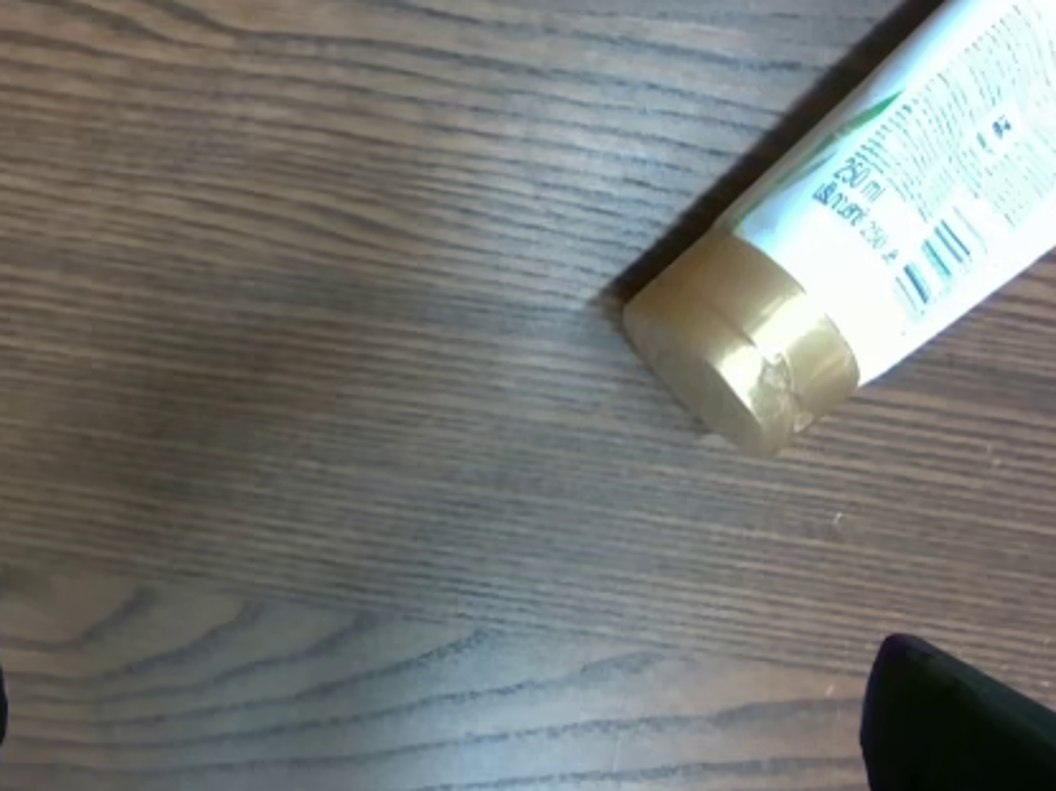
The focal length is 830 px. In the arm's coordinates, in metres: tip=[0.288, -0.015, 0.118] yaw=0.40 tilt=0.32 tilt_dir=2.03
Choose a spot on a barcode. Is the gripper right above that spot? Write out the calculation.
Barcode: at (945, 255)
Where the gripper would land: (427, 449)
Error right in the picture ≈ 0.107 m
Error up in the picture ≈ 0.051 m
Picture right, in the arm's axes = (cos(yaw), sin(yaw)) = (cos(0.40), sin(0.40)) = (0.921, 0.389)
Picture up, in the arm's axes = (-sin(yaw), cos(yaw)) = (-0.389, 0.921)
Move = error right * picture right + error up * picture up = 0.107 * (0.921, 0.389) + 0.051 * (-0.389, 0.921) = (0.079, 0.089) m
Goal = tip + move = (0.288, -0.015) + (0.079, 0.089) = (0.367, 0.074) m
Distance to move = sqrt(0.079^2 + 0.089^2) = 0.119 m
Lined up (within 0.02 m)? 0.119 >= 0.02, so no
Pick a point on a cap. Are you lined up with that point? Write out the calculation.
Cap: at (736, 337)
Where the gripper would land: (427, 449)
Error right in the picture ≈ 0.064 m
Error up in the picture ≈ 0.034 m
Picture right, in the arm's axes = (cos(yaw), sin(yaw)) = (cos(0.40), sin(0.40)) = (0.921, 0.389)
Picture up, in the arm's axes = (-sin(yaw), cos(yaw)) = (-0.389, 0.921)
Move = error right * picture right + error up * picture up = 0.064 * (0.921, 0.389) + 0.034 * (-0.389, 0.921) = (0.046, 0.056) m
Goal = tip + move = (0.288, -0.015) + (0.046, 0.056) = (0.334, 0.041) m
Distance to move = sqrt(0.046^2 + 0.056^2) = 0.072 m
Lined up (within 0.02 m)? 0.072 >= 0.02, so no
